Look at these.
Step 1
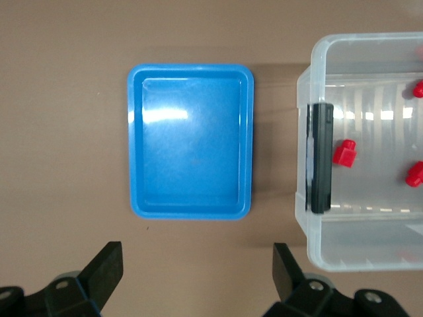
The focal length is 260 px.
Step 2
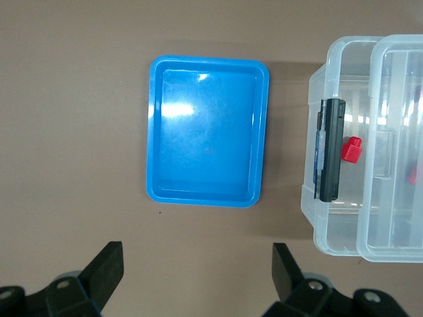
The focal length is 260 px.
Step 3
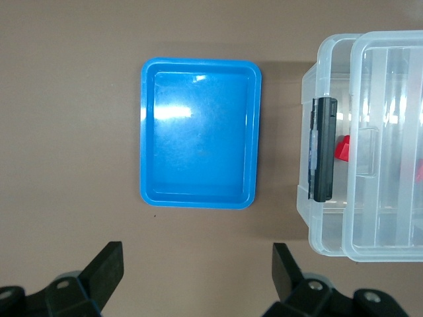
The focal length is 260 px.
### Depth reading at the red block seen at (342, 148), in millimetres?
567

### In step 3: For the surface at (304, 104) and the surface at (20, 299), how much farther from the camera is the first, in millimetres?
479

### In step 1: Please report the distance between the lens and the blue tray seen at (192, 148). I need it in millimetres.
575

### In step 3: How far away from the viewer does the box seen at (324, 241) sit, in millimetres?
481

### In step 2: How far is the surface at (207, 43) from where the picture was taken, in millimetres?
579

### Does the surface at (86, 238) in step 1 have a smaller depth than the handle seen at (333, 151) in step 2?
no

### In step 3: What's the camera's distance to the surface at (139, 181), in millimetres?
614

